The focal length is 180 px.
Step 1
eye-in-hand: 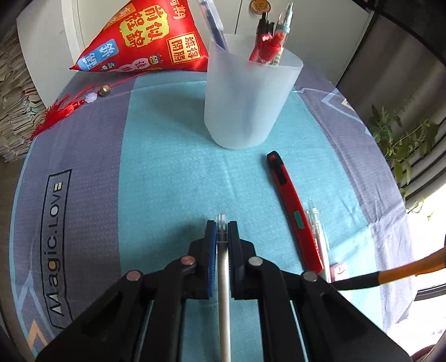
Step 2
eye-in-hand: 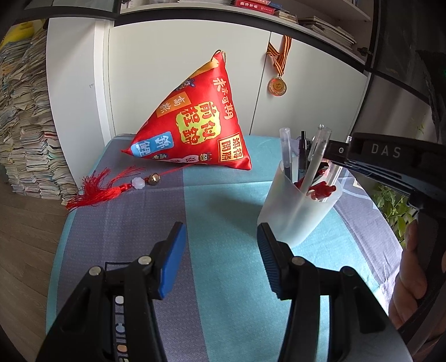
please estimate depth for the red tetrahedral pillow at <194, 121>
About 22.8 centimetres.

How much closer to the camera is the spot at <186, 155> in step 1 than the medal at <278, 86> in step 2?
36.0 centimetres.

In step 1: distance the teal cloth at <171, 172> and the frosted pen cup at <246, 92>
About 9.2 centimetres.

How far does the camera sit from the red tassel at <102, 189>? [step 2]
About 22.0 centimetres.

